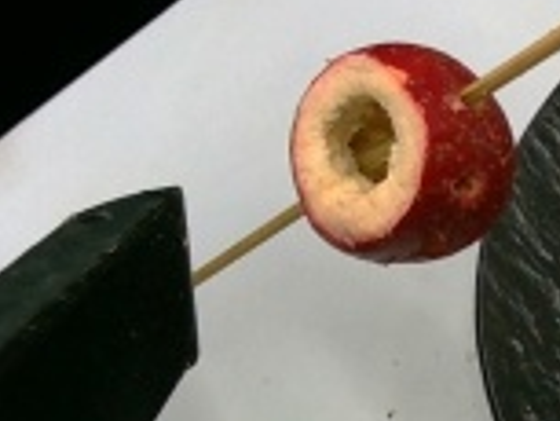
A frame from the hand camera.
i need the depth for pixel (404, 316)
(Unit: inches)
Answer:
9 in
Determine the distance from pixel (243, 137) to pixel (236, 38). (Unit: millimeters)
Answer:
84 mm
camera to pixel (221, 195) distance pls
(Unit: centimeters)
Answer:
33 cm
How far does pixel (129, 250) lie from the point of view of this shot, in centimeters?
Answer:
9 cm
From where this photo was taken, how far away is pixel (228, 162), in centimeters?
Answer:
35 cm
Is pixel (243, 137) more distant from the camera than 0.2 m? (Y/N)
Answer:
Y
